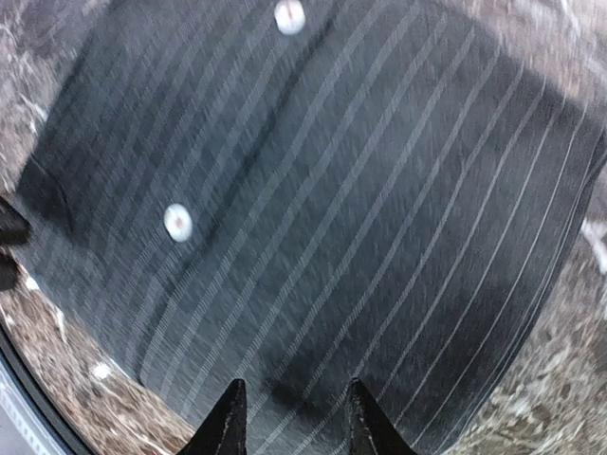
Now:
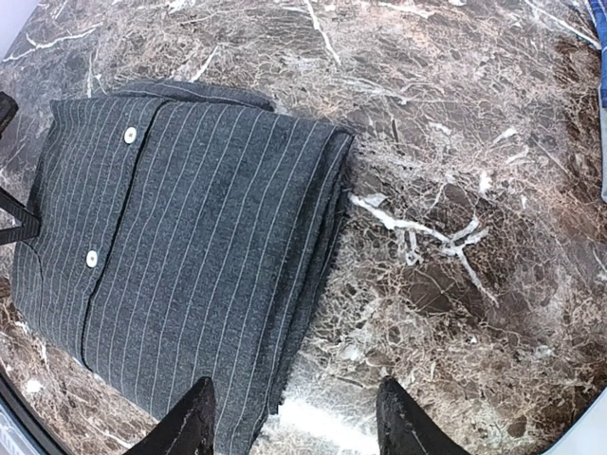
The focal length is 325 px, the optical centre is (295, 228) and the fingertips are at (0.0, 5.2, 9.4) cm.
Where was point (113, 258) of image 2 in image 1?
[224, 231]
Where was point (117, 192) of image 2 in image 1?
[251, 113]
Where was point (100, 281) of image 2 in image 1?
[191, 267]
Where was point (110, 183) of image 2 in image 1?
[238, 94]
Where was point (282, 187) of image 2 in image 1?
[543, 185]
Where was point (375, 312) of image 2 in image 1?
[559, 364]
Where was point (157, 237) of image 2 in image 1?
[333, 215]
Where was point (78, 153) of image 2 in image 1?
[169, 31]
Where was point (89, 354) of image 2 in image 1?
[152, 376]
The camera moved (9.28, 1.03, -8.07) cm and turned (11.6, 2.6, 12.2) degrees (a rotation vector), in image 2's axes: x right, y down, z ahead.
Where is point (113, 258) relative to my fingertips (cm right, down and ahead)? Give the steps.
Same point in image 1: (224, 231)
Lens distortion: too large to triangulate
Estimated depth ≈ 19.1 cm
Right of the camera ≈ -12.0 cm
Down from the camera ≈ 2.0 cm
Offset = (right, down, depth) - fingertips = (-12.0, 2.0, 19.1) - (0.0, 5.2, 9.4) = (-12.0, -3.2, 9.7) cm
Between the fingers? no
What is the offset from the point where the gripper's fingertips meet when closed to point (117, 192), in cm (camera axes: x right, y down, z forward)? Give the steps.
Same point in image 1: (251, 113)
Lens distortion: too large to triangulate
Estimated depth ≈ 19.7 cm
Right of the camera ≈ -12.0 cm
Down from the camera ≈ -2.4 cm
Offset = (right, down, depth) - fingertips = (-12.0, -2.4, 19.7) - (0.0, 5.2, 9.4) = (-12.0, -7.6, 10.3) cm
Between the fingers? no
